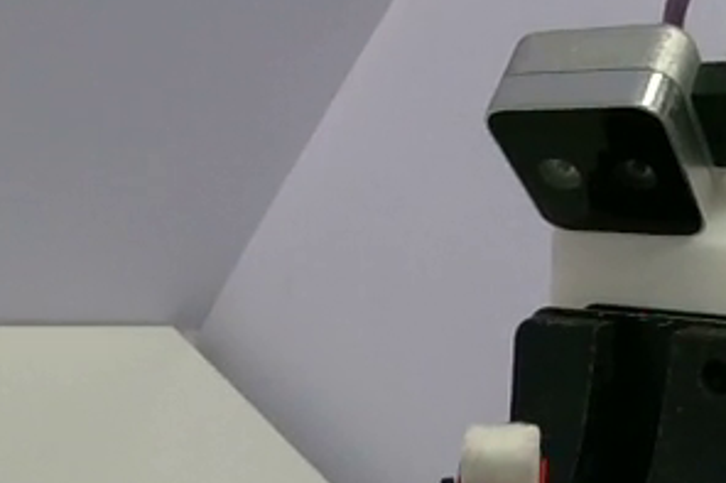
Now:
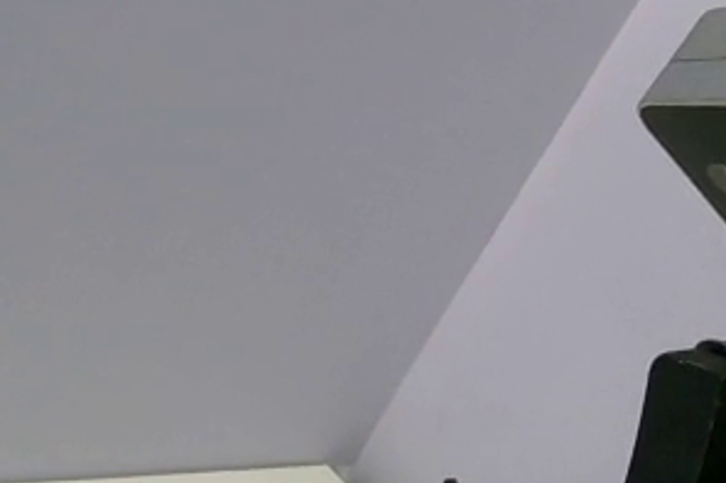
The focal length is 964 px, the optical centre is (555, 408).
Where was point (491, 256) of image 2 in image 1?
[340, 109]
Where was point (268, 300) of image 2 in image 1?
[99, 139]
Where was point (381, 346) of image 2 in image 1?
[225, 201]
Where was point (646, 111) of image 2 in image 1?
moved
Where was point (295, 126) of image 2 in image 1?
out of view
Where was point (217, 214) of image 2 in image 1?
[36, 35]
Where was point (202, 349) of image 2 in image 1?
[27, 188]
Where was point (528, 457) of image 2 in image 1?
[380, 314]
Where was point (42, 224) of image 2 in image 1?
out of view
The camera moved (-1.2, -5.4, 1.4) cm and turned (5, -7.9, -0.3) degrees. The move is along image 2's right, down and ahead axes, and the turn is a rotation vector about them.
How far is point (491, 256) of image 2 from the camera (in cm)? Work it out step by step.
In image 1: (340, 109)
Lens distortion: small
With the camera's turn undone = (340, 109) rotated by (-5, 7.9, 0.3) degrees = (481, 203)
Shift in y = 203 - 256 = -53 px
Pixels from centre = 203 - 408 = -205 px
Depth = (focal length * move down - pixels from centre * move ahead) / shift = (964 * (-5.4) - (-205) * 1.4) / (-53) = (-5205.6 - (-287)) / (-53) = -4918.6 / (-53) = 92.8 cm
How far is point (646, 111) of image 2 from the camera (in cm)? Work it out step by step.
In image 1: it moved, so can't triangulate
Depth ≈ 16.6 cm
